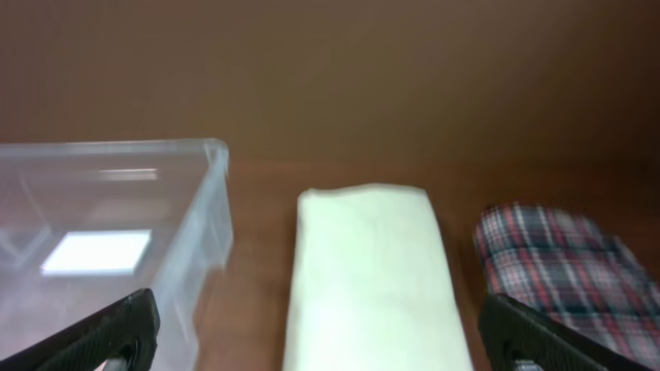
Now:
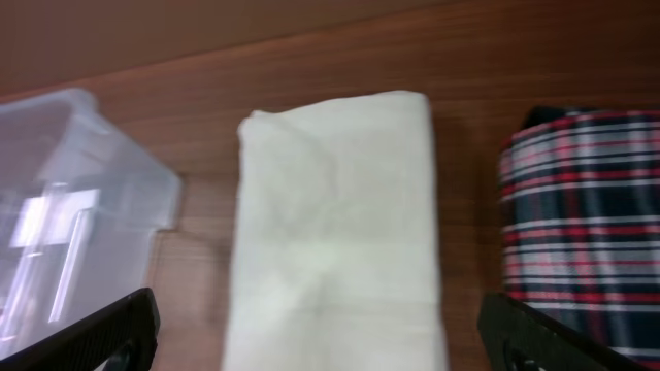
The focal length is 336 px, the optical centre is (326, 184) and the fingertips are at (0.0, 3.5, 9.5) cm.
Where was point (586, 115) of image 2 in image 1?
[516, 201]
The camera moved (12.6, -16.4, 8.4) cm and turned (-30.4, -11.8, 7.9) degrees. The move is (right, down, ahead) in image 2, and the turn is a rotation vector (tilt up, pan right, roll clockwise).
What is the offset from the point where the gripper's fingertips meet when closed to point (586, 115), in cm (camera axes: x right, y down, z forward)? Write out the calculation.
In image 1: (516, 201)
Lens distortion: small
With the camera's turn undone = (516, 201) rotated by (30.4, 11.8, -7.9) degrees = (653, -51)
Disparity in y = -51 - 115 = -166 px
Pixels from centre = -51 - 184 = -235 px
Depth = (focal length * move down - pixels from centre * move ahead) / disparity = (336 * (-16.4) - (-235) * 8.4) / (-166) = (-5510.4 - (-1974)) / (-166) = -3536.4 / (-166) = 21.3 cm
Right of the camera ~ 16.7 cm
Down from the camera ~ -4.4 cm
Offset = (right, down, depth) - fingertips = (16.7, -4.4, 21.3) - (0.0, 3.5, 9.5) = (16.7, -7.9, 11.8) cm
Would closing now pinch that exact spot? no
